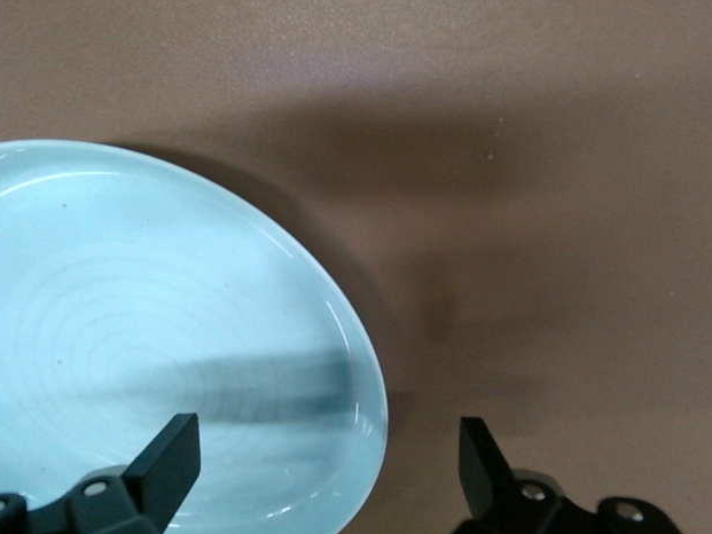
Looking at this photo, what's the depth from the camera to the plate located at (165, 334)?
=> 15.9 cm
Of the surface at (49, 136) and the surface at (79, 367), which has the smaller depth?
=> the surface at (49, 136)
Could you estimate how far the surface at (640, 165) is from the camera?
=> 12.3 cm
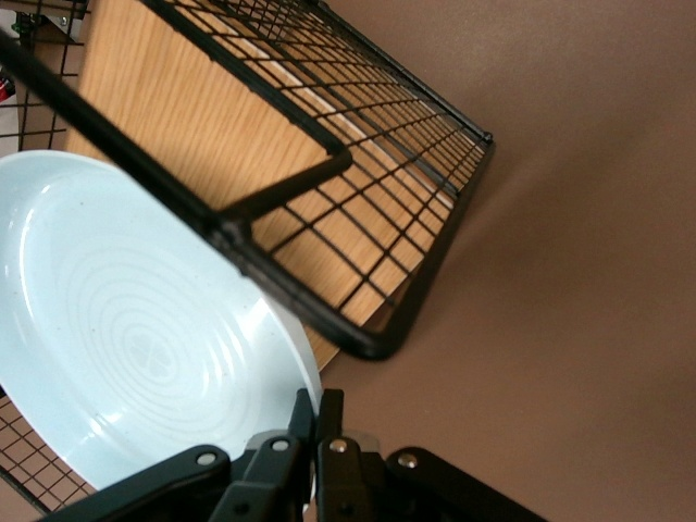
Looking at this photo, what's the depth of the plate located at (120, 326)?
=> 18.8 cm
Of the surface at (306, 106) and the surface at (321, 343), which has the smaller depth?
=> the surface at (306, 106)
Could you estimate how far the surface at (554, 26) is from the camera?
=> 23.4 cm
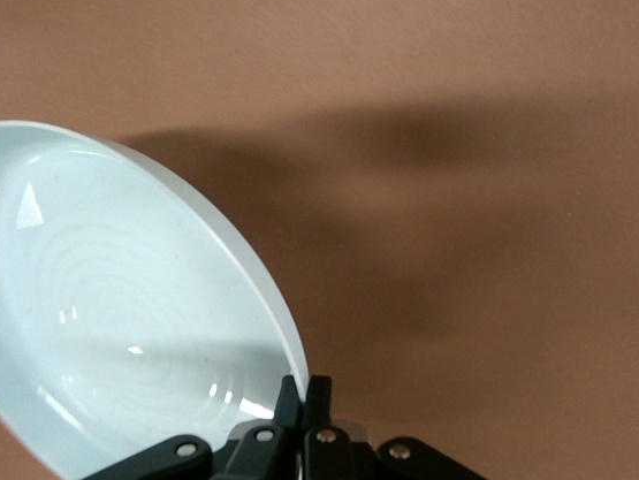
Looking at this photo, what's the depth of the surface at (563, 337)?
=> 22.3 cm
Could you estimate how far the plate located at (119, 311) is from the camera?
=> 18.8 cm
